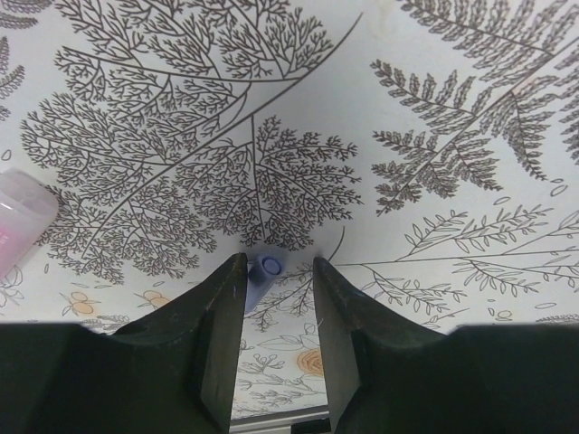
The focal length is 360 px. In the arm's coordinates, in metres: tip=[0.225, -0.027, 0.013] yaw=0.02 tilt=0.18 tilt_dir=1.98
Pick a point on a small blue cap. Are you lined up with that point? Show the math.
Small blue cap: pixel (263, 269)
Where the gripper would land: (279, 261)
Offset right in the picture ≈ -0.007 m
Offset up in the picture ≈ -0.002 m
Picture right, in the arm's axes = (cos(yaw), sin(yaw)) = (cos(0.02), sin(0.02)) = (1.000, 0.020)
Picture up, in the arm's axes = (-sin(yaw), cos(yaw)) = (-0.020, 1.000)
Move = offset right × picture right + offset up × picture up = -0.007 × (1.000, 0.020) + (-0.002) × (-0.020, 1.000) = (-0.007, -0.002) m
New position = tip + move = (0.225, -0.027) + (-0.007, -0.002) = (0.218, -0.029) m
Distance to move = √((-0.007)² + (-0.002)²) = 0.007 m
Lined up (within 0.02 m)? 0.007 < 0.02, so yes
